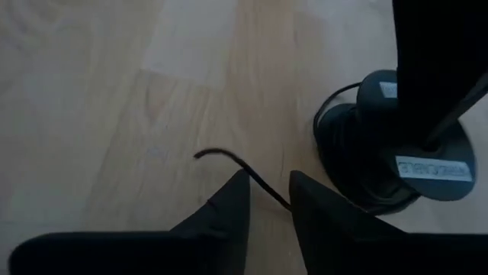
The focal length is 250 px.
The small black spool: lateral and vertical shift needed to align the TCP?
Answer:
Right 4.2 centimetres and up 1.5 centimetres.
